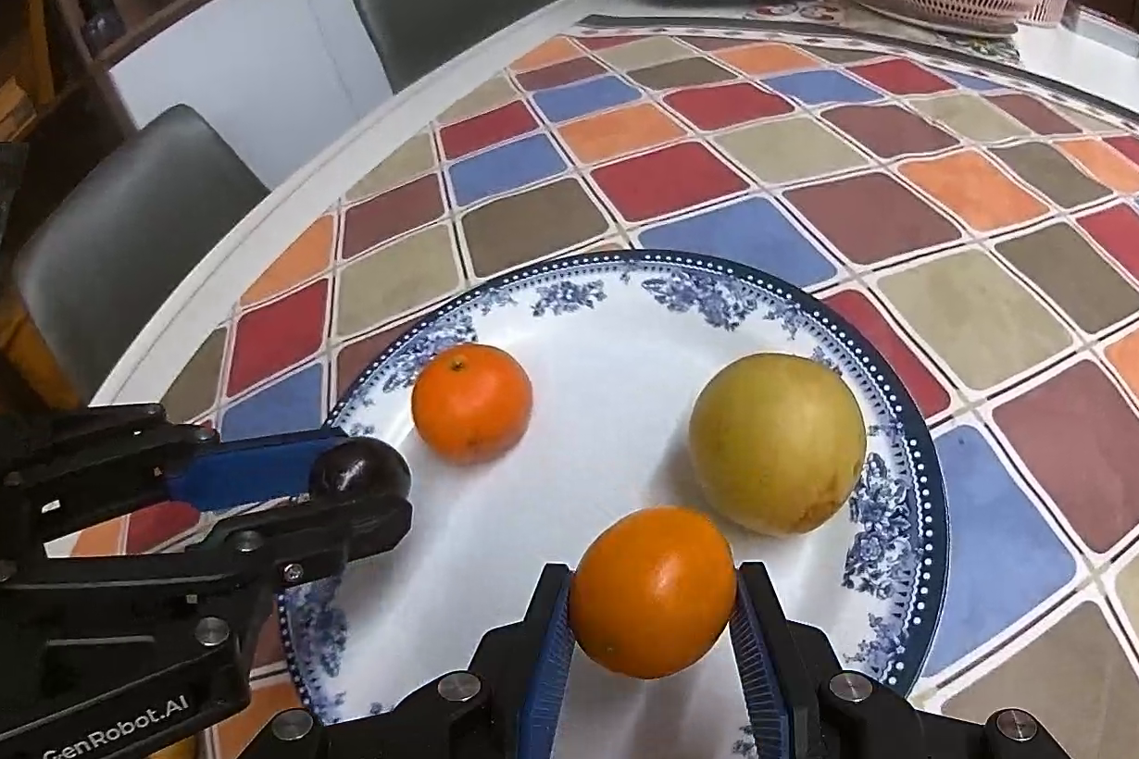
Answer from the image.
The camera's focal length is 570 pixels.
Is the yellow-green fruit at pixel [775, 426] too wide to fit in the gripper, which opens to 4.3 inches?
1. Yes
2. No
2
which way should the yellow-green fruit at pixel [775, 426] move sideways to be horizontally centered in the image? select one please.
1. right
2. left
2
